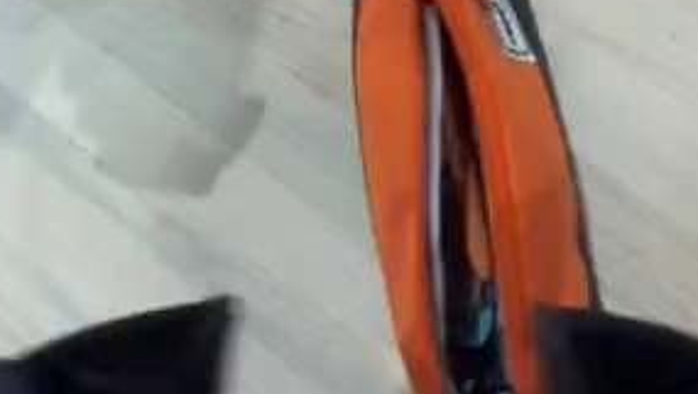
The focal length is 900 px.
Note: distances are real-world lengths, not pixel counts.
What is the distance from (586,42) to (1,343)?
1.073 ft

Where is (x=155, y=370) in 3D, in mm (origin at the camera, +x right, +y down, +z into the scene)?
(-35, 31, 161)

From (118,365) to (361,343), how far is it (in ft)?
0.865

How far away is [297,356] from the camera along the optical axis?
424 millimetres

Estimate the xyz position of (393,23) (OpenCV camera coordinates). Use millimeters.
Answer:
(17, -68, 352)

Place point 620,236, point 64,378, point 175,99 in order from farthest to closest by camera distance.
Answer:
point 175,99 > point 620,236 > point 64,378

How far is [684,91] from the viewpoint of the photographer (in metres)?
0.400

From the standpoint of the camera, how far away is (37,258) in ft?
1.524

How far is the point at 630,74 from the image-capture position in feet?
1.335

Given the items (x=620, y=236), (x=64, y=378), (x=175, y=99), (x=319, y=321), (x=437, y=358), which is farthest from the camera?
(x=175, y=99)

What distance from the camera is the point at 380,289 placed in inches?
16.51

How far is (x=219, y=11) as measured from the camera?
1.512 feet

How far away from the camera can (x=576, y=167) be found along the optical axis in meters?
0.406

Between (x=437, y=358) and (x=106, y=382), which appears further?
(x=437, y=358)

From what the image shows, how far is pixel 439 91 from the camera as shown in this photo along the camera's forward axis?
0.339 meters

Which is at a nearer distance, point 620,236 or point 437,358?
point 437,358

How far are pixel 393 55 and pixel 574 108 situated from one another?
104mm

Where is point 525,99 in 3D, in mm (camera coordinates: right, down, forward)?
(67, -37, 342)

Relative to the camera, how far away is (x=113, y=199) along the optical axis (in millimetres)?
459

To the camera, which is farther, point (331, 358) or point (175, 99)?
point (175, 99)

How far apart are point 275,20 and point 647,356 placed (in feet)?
1.088

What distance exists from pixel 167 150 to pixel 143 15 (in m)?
0.073

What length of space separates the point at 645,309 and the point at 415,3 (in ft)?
0.553
